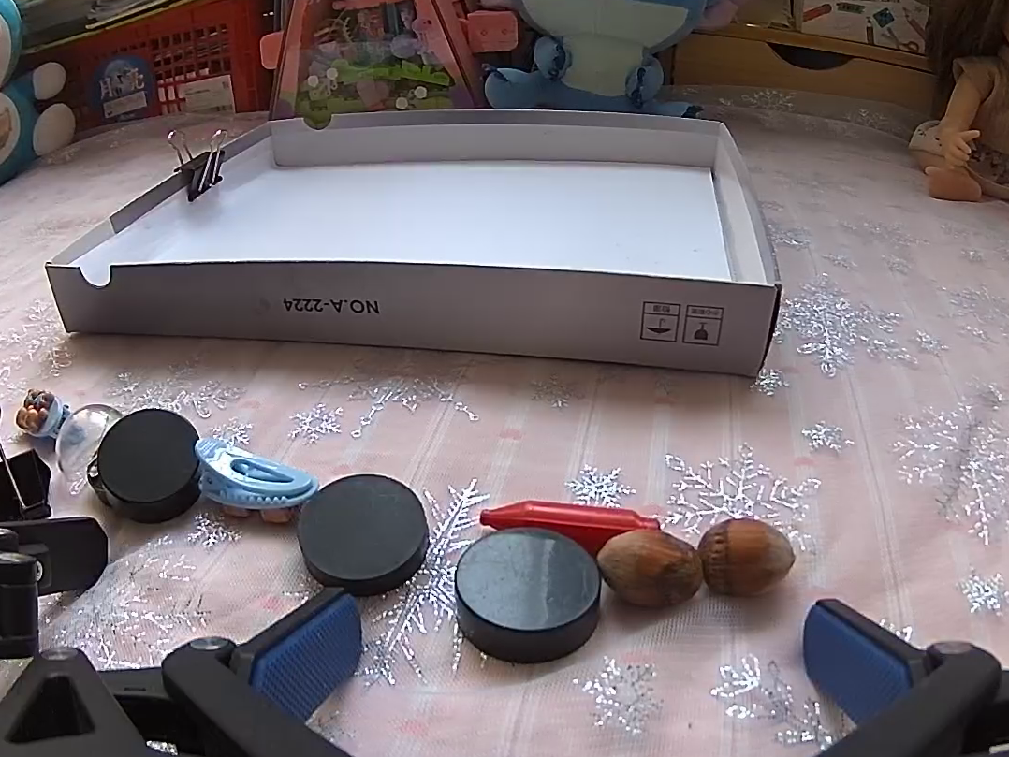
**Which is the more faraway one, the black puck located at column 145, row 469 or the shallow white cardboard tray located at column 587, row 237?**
The shallow white cardboard tray.

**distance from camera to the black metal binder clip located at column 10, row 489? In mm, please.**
~162 millimeters.

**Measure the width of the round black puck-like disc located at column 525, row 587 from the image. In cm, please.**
~3.2 centimeters.

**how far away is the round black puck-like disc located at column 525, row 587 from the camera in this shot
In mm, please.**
~152 millimeters.

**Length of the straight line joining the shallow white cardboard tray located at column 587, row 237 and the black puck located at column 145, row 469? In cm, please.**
~22.1 centimeters.

